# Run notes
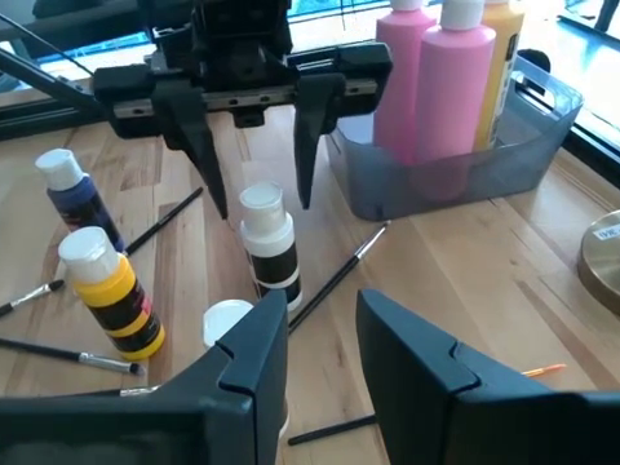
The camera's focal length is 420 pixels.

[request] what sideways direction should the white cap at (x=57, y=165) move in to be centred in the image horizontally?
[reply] right
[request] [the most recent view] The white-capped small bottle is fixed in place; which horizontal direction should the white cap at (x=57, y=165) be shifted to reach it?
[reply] right
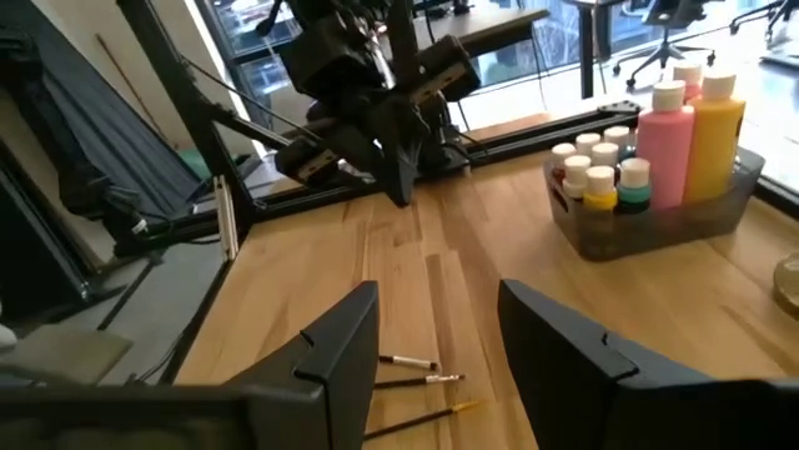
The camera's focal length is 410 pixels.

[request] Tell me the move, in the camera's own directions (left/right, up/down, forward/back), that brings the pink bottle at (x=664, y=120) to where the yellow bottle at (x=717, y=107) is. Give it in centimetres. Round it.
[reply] 5 right, 1 up, 1 back
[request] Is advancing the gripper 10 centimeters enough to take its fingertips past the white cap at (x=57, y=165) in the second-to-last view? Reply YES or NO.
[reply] NO.
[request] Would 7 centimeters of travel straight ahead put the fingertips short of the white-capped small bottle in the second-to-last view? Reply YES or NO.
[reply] YES.
